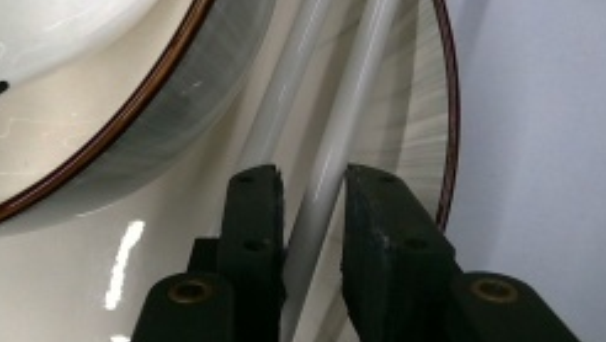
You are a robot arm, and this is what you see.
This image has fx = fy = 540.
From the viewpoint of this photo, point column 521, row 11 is 0.134 m away.
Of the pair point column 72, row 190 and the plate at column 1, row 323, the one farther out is the plate at column 1, row 323.
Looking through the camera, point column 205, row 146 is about 0.140 m away.
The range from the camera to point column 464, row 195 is 0.132 m.
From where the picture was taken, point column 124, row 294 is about 0.140 m away.
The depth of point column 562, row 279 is 0.126 m.
